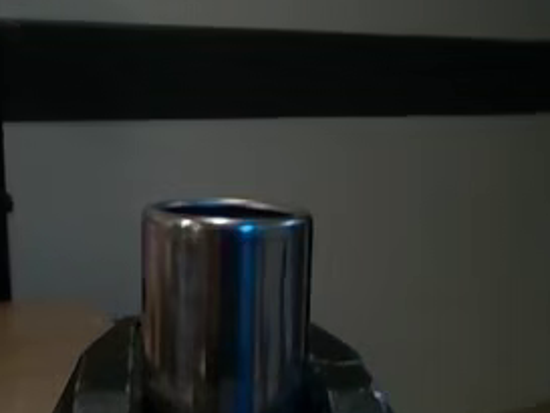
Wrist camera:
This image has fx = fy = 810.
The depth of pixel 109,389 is 80 millimetres.
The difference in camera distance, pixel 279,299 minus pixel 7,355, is -807 millimetres.
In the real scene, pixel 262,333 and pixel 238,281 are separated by 6 millimetres, point to point.
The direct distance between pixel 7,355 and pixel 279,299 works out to 879 millimetres.
